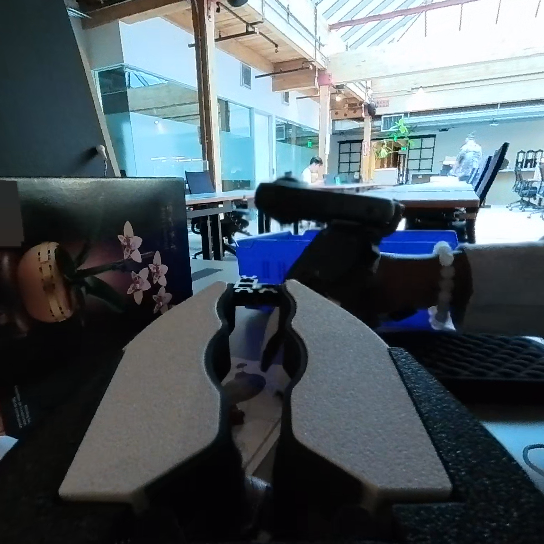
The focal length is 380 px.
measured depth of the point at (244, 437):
0.273 m
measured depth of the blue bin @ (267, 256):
0.520 m
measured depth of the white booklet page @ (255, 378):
0.363 m
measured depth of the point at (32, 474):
0.061 m
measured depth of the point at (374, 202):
0.313 m
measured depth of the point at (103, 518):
0.055 m
